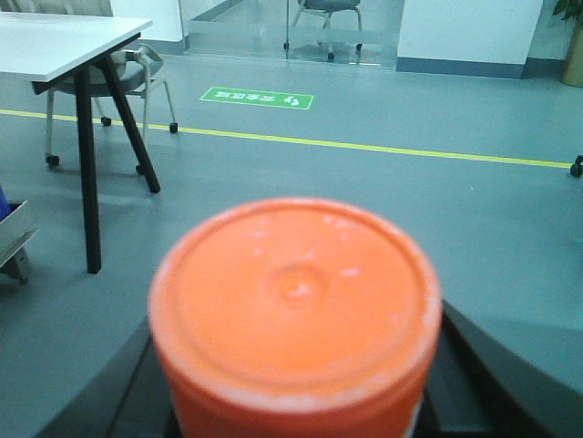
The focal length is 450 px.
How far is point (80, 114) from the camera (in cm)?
145.3
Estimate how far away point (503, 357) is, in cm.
8.5
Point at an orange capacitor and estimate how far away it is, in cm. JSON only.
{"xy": [293, 292], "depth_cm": 7.9}
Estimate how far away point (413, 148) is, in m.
2.486
